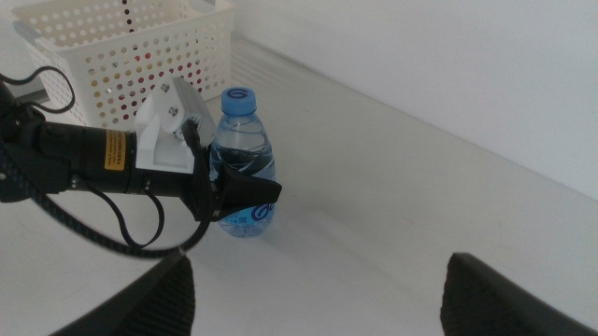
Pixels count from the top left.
<question>State whether the bottle @ (245, 158) appears left or right of the gripper.</question>
<answer>left</answer>
